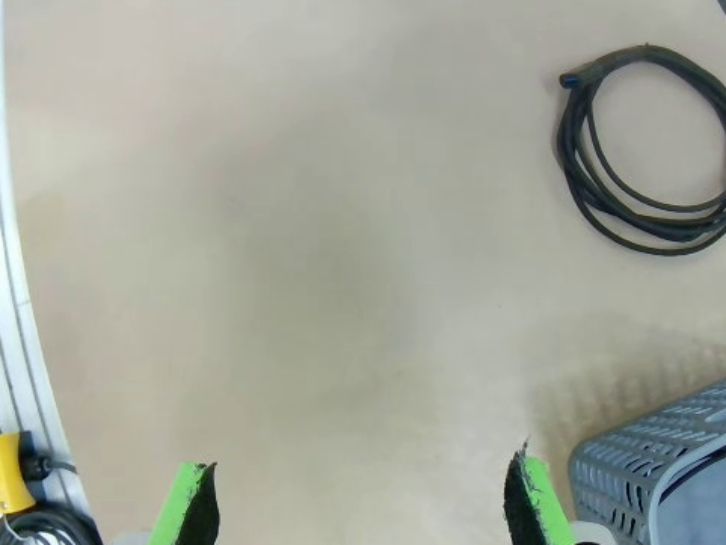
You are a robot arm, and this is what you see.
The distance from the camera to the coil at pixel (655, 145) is 348 millimetres.
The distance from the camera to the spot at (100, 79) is 351 millimetres.
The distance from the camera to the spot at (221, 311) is 327 millimetres.
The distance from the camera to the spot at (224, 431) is 316 millimetres.
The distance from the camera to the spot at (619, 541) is 232 millimetres.
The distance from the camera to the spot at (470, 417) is 320 millimetres.
